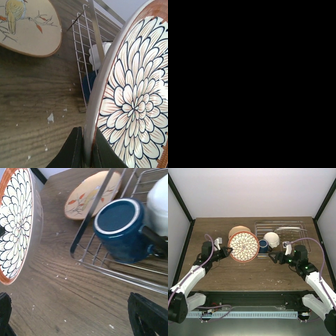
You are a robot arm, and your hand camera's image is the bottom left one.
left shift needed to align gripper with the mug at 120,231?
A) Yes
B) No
B
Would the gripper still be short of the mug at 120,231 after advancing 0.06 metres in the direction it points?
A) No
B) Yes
B
